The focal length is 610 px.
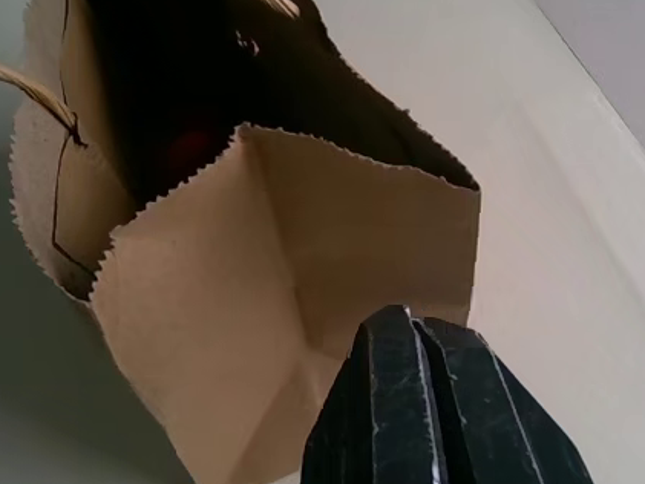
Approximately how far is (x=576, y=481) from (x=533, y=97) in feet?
0.98

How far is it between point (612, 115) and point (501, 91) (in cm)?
6.2

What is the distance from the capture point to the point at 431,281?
0.16m

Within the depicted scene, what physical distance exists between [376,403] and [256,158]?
0.293ft

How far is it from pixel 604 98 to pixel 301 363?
0.24 metres

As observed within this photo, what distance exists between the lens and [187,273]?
5.71 inches

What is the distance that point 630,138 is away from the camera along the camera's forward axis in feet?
1.02

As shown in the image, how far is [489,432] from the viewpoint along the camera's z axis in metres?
0.06

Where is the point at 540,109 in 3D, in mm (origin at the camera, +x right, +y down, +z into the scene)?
(117, -71, 319)

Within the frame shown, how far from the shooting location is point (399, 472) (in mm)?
58

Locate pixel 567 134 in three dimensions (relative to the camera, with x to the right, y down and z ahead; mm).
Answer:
(129, -57, 311)

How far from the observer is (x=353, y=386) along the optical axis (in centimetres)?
7.1

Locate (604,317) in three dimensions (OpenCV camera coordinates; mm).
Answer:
(123, 33, 253)

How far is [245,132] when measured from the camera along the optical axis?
138 mm

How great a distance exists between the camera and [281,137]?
13.9 centimetres

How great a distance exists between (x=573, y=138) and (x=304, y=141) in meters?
0.22

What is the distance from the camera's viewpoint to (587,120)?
317mm
